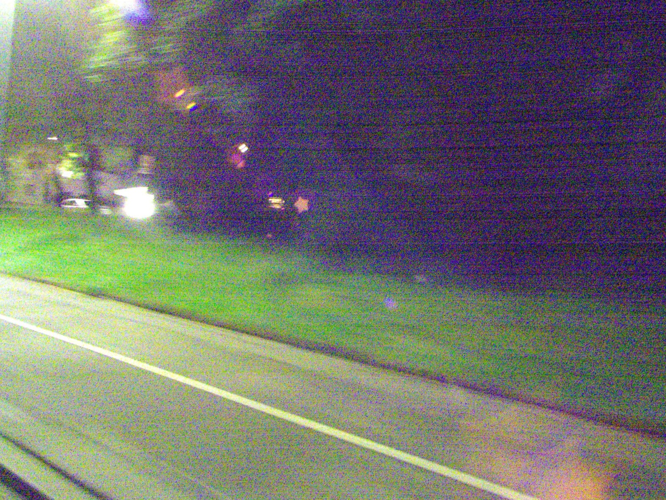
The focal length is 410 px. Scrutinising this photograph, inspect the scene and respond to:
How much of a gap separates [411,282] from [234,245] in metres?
4.32

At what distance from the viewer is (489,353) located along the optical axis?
16.5 ft

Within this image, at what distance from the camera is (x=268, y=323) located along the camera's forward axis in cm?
589

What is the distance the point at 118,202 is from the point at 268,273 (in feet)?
162

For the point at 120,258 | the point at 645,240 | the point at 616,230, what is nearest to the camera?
the point at 120,258

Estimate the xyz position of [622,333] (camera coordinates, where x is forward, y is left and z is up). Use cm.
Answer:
(530, -372, -103)

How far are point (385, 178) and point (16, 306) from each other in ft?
31.6

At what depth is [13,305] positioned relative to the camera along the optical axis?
6376 millimetres

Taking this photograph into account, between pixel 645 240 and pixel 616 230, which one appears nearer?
pixel 616 230

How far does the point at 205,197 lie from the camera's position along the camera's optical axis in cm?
1857

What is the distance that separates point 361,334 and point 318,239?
740 centimetres

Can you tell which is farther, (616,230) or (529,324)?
(616,230)

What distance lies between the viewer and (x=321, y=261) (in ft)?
32.4

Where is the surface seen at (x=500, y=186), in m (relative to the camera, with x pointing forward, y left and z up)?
(8.55, -3.46, 1.26)

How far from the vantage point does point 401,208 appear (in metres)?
13.6

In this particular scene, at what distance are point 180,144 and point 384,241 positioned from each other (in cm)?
746

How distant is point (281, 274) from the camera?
306 inches

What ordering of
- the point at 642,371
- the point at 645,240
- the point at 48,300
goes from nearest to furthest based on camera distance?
the point at 642,371 < the point at 48,300 < the point at 645,240

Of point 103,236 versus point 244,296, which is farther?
point 103,236

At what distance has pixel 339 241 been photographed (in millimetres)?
12101

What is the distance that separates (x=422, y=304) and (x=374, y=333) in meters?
1.12

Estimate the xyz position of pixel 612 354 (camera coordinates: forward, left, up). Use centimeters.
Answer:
(489, -332, -120)

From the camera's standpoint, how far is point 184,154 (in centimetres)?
1393
